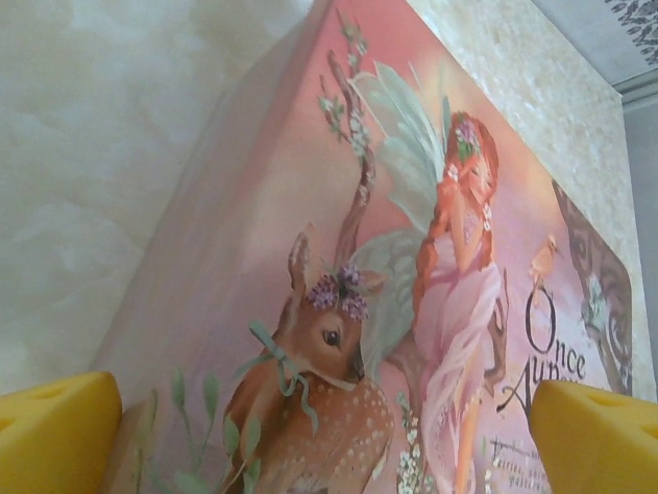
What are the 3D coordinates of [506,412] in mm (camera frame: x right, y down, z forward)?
(61, 57, 140)

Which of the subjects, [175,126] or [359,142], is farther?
[175,126]

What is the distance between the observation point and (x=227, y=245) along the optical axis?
0.284 feet

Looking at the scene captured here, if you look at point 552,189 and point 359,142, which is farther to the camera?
point 552,189

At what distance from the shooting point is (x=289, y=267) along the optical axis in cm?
9.0

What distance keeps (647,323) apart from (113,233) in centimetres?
66.0

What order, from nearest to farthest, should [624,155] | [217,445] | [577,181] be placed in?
[217,445]
[577,181]
[624,155]

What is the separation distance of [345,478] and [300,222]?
5.9 centimetres

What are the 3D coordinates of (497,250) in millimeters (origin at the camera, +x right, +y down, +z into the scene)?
(63, 1, 153)

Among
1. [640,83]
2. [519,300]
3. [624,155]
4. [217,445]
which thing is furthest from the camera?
[640,83]

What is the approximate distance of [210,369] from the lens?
7.5 cm

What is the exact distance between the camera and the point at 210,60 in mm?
179

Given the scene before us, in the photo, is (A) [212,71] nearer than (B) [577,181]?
Yes

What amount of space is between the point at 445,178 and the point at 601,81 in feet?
1.873

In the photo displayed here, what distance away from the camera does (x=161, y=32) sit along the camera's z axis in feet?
0.545

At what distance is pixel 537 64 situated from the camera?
420 mm

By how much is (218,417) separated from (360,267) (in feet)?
0.165

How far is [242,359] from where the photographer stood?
7.9 centimetres

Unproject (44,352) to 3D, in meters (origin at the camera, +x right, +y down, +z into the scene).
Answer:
(-0.090, 0.034, 0.127)

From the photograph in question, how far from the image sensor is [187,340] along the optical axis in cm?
8.0

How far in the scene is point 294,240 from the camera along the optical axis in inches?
3.61

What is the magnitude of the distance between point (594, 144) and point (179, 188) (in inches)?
20.94

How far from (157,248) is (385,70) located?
9.6 cm
